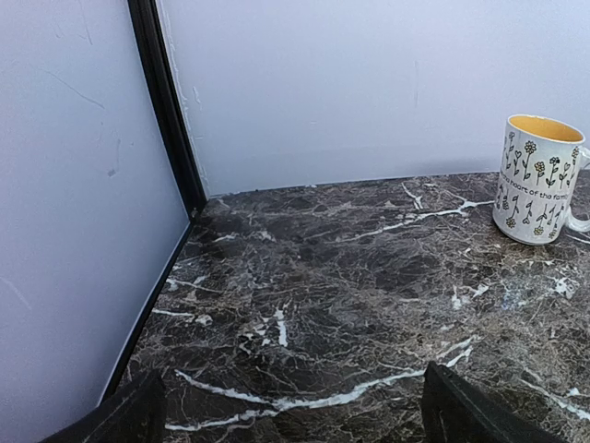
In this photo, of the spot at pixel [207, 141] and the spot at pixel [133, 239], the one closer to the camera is the spot at pixel [133, 239].
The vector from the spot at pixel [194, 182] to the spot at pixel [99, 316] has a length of 26.6 cm.
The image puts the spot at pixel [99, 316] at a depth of 26.6 cm.
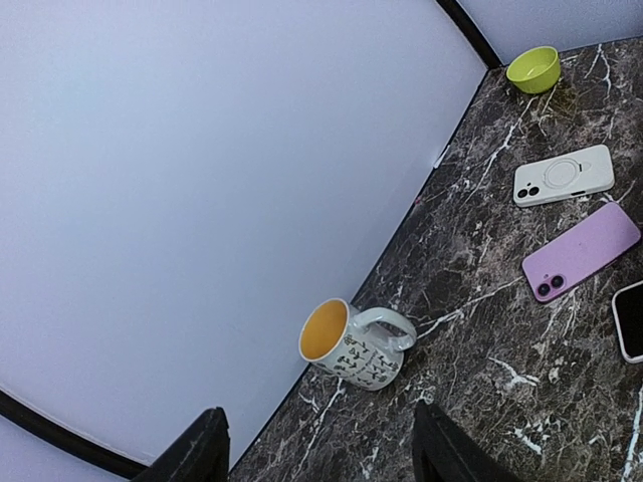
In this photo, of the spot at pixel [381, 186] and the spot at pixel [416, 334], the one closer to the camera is the spot at pixel [416, 334].
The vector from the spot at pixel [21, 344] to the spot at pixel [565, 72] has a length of 107.2 cm.
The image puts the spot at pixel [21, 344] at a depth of 40.9 cm.
